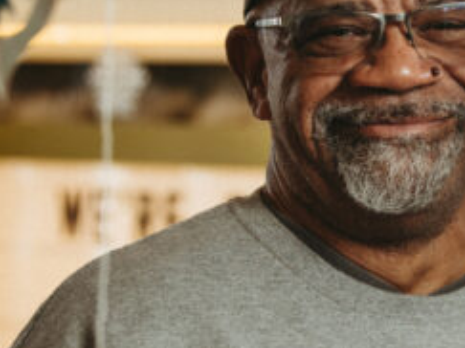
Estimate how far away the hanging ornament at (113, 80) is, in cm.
397.7
